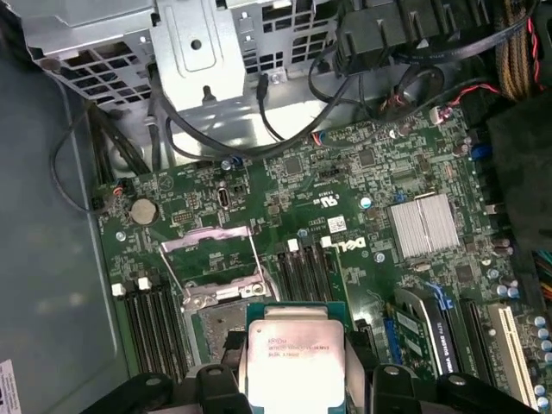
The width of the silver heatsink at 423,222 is 0.044 metres.
